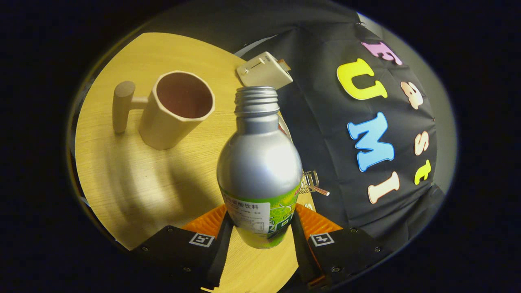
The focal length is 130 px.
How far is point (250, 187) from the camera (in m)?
0.075
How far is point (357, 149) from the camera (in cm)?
61.1
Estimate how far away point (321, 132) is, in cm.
68.5
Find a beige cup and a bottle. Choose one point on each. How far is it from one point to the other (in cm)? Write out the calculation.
Beige cup: pixel (178, 105), depth ~ 18.0 cm
Bottle: pixel (259, 165), depth ~ 7.4 cm
Gap in the image plane ~ 17.6 cm
Depth gap = 18.0 - 7.4 = 10.6 cm
Total distance = sqrt(gap in the image plane**2 + depth gap**2) = sqrt(17.6**2 + 10.6**2) = 20.5 cm
